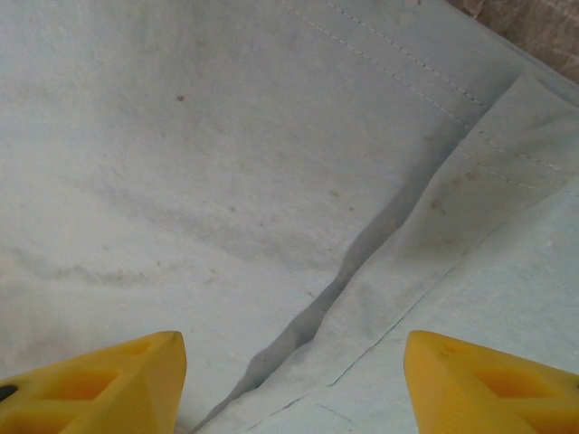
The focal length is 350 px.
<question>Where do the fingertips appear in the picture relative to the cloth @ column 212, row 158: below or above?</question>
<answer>Below</answer>
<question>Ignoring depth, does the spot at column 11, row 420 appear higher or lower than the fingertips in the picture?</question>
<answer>Lower</answer>
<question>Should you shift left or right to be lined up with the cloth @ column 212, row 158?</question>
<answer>Left</answer>
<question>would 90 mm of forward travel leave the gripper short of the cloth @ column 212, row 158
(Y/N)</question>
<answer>N</answer>
